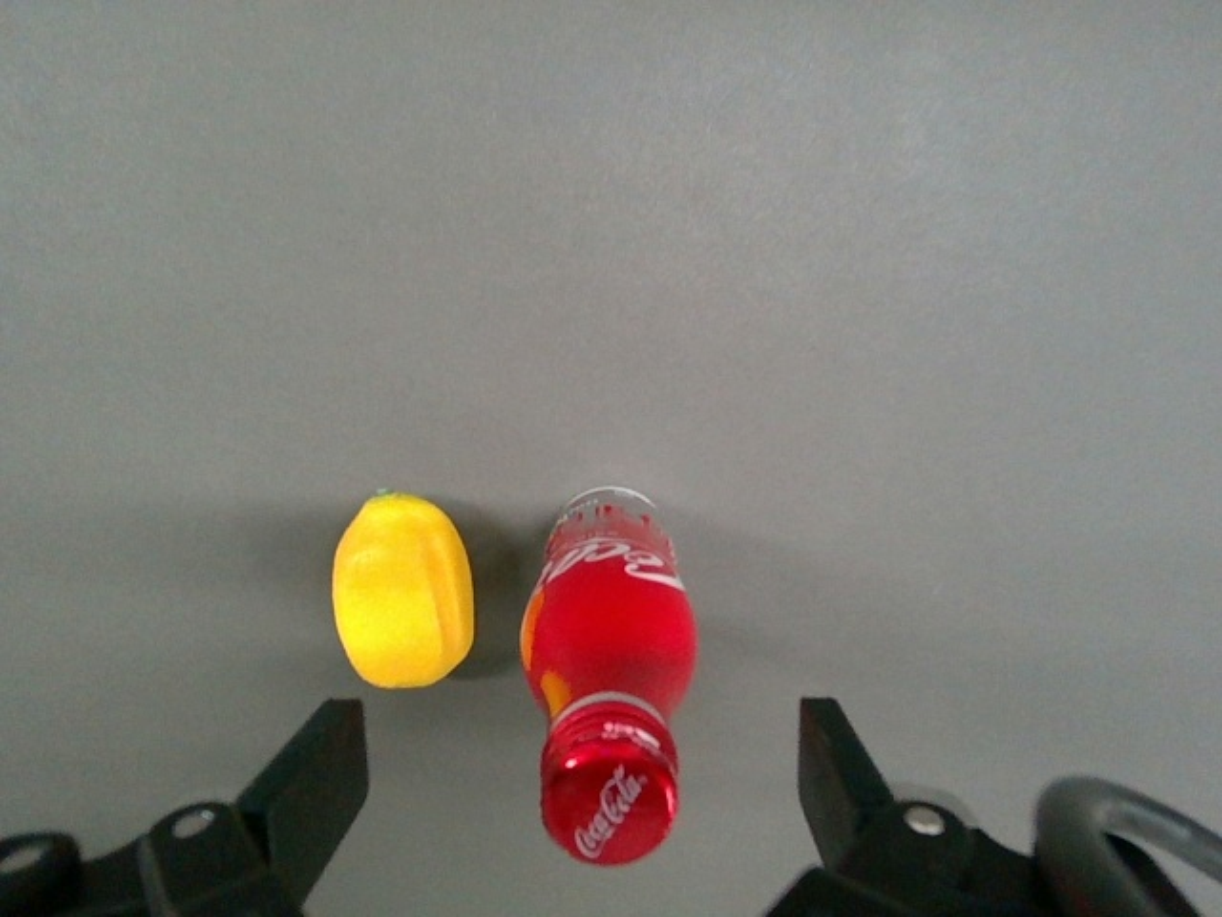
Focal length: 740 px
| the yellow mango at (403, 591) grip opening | 5.2 centimetres |
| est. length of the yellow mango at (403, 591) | 7.5 centimetres |
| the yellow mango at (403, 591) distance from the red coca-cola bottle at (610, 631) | 12.6 centimetres |
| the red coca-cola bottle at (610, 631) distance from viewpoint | 17.5 centimetres |
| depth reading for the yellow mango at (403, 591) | 27.3 centimetres |
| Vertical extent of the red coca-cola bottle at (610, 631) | 18.3 centimetres |
